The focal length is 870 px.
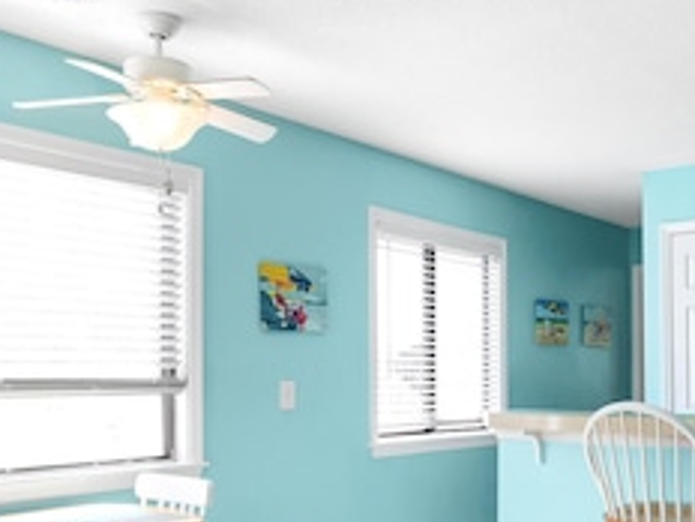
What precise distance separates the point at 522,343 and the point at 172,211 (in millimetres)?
2646

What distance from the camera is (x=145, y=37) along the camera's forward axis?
328 cm

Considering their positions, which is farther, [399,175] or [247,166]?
[399,175]

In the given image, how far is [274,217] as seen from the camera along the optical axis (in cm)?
405

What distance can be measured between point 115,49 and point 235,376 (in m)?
1.35

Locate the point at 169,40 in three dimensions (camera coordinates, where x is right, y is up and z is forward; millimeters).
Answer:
(-594, 742, 3282)

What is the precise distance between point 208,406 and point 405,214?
63.6 inches

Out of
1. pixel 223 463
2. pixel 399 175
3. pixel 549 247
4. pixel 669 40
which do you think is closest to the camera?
pixel 669 40

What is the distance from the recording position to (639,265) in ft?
21.8

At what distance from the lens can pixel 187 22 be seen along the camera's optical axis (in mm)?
3082

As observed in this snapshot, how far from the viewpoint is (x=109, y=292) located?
3.52m

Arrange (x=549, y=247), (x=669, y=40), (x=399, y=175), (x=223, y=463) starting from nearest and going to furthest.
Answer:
(x=669, y=40) < (x=223, y=463) < (x=399, y=175) < (x=549, y=247)

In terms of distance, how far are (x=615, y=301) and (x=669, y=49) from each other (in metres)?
3.62

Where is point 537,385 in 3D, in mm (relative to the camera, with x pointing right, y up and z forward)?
(1281, -837, 5623)

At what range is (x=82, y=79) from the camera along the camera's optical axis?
349 centimetres

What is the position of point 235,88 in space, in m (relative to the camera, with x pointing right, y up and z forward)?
(-0.30, 0.48, 2.67)

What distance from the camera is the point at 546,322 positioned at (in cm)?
570

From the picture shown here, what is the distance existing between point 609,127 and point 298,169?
1.47m

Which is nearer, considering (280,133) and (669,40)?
(669,40)

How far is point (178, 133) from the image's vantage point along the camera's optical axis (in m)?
2.77

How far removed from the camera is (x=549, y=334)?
18.8ft

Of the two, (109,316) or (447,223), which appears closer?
(109,316)

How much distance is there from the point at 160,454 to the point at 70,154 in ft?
3.97
